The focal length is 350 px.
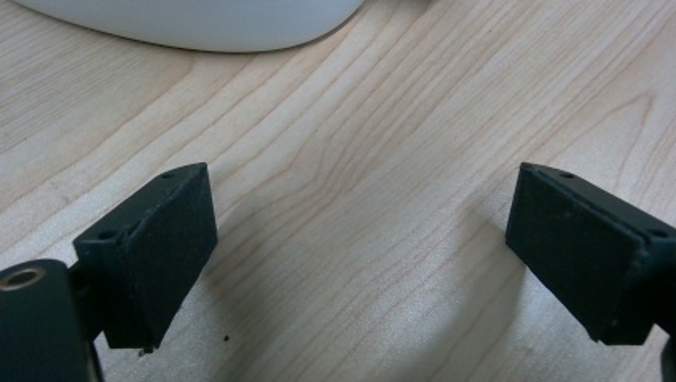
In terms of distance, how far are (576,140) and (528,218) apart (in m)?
0.050

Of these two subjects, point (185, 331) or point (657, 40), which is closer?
point (185, 331)

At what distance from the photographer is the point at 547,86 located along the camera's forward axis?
0.123 meters

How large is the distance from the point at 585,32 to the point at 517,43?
0.029 m

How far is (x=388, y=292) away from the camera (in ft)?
0.307

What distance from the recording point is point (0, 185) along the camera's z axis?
4.11 inches

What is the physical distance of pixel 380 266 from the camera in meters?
0.096

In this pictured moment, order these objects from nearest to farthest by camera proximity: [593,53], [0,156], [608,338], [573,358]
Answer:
[608,338], [573,358], [0,156], [593,53]

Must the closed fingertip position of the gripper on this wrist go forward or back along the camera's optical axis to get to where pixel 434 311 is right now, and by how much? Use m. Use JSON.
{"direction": "back", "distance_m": 0.020}

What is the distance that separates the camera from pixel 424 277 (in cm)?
9.5

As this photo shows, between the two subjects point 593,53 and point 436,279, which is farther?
point 593,53

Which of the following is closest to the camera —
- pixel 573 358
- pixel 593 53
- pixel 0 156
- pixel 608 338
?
pixel 608 338

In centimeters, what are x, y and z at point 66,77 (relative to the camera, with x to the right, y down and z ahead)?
(-9.6, -4.0, 12.1)

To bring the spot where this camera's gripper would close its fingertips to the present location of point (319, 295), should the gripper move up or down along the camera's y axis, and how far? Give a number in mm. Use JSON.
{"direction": "down", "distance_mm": 26}

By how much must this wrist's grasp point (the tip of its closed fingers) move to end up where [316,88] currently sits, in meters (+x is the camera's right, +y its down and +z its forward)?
(-0.017, -0.038, 0.009)

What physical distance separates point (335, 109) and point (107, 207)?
0.077 metres

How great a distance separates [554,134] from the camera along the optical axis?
0.115 metres

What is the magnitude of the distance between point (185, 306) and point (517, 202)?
90 mm

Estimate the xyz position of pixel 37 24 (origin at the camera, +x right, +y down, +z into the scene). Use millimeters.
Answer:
(-114, -63, 131)

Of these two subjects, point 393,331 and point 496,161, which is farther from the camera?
point 496,161

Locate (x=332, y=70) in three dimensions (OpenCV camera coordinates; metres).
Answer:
(-0.002, -0.043, 0.124)

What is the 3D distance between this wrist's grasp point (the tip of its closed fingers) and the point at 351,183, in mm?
9

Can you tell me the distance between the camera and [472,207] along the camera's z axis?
10.4 centimetres

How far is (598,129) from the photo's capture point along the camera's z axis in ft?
0.379

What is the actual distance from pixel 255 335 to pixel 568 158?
0.109 meters

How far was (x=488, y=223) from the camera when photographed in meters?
0.102

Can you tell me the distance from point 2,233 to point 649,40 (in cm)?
23.0
